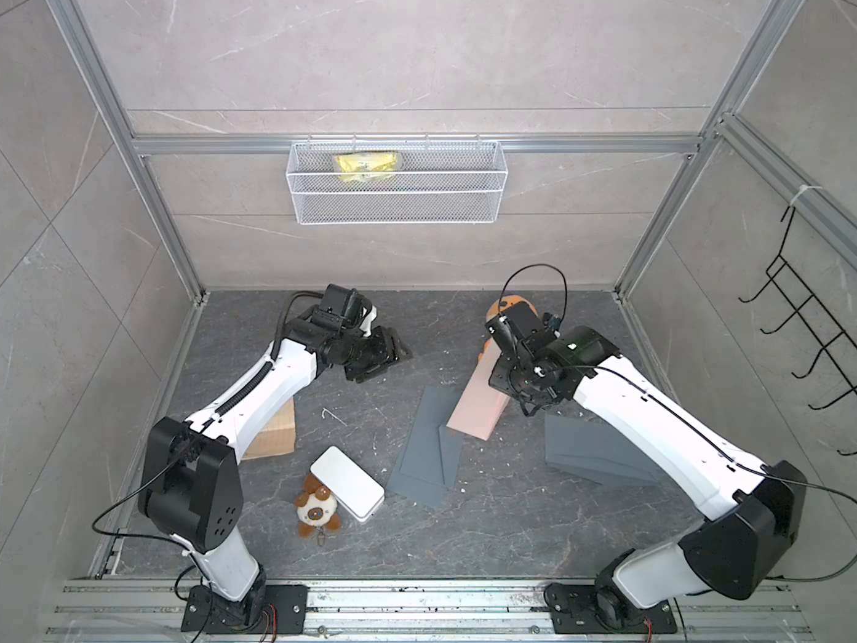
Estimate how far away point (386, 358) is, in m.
0.741
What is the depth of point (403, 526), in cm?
84.4
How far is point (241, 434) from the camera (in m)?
0.490
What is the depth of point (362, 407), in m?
1.003
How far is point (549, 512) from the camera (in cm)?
85.6
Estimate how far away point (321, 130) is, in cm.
93.6
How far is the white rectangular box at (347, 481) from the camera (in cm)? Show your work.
True size ≈ 15.5 cm
Edge pixels: (318, 452), (376, 510)
Size in pixels = √((376 − 318)² + (510 − 452)²) = 82 px
Focal length ≈ 450 px
Depth = focal length × true size ÷ size in pixels = 450 × 15.5 ÷ 82 = 85.1 cm
